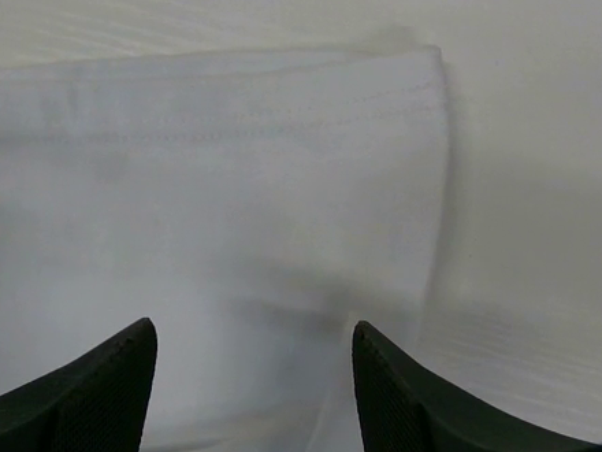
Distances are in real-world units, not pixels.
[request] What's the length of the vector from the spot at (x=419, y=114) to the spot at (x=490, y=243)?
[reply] Roughly 5.3 cm.
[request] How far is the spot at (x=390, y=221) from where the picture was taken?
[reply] Roughly 19.7 cm.
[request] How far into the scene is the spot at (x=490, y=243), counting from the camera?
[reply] Roughly 19.6 cm.
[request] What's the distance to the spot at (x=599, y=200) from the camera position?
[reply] Roughly 19.5 cm.
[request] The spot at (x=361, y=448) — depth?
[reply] Roughly 20.0 cm.
